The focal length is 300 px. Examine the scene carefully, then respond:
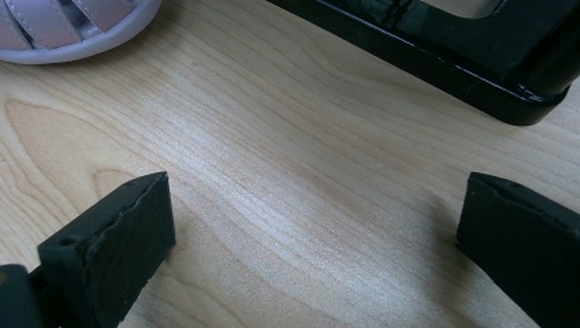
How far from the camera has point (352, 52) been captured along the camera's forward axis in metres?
0.132

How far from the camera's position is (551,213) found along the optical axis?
6.4 centimetres

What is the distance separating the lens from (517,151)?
0.110 meters

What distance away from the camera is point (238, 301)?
0.087 metres

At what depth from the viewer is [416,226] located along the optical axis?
0.097m

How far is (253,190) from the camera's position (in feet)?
0.337

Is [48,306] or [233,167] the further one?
[233,167]

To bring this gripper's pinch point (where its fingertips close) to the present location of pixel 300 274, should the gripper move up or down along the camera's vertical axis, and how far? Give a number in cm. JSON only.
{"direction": "down", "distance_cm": 2.5}

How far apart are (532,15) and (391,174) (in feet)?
0.240

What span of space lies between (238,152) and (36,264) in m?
0.072

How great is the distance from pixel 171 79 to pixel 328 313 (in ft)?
0.351

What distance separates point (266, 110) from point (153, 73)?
0.172ft

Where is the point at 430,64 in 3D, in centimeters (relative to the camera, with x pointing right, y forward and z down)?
(5.7, 11.8, -4.0)

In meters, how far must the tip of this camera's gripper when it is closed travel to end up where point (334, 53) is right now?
0.062

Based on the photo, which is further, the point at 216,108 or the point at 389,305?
the point at 216,108

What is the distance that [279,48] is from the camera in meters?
0.133

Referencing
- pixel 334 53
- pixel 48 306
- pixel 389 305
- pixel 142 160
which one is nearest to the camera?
pixel 48 306

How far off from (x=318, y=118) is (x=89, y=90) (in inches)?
3.73

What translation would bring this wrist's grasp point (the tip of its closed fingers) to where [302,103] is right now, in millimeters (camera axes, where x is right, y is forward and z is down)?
(-3, 7, -33)

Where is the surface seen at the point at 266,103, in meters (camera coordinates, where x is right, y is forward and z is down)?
(-0.009, 0.119, -0.025)

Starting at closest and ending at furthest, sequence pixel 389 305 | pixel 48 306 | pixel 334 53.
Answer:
pixel 48 306 < pixel 389 305 < pixel 334 53

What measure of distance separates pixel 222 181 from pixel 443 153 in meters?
0.081

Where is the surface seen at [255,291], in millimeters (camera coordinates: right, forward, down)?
(-10, 88, 38)

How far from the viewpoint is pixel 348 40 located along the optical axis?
13.4cm

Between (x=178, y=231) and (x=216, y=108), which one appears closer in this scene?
(x=178, y=231)

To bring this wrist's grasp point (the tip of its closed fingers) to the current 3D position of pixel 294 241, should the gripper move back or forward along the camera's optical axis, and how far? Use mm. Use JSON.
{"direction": "back", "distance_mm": 17}

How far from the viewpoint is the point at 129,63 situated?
12.9cm
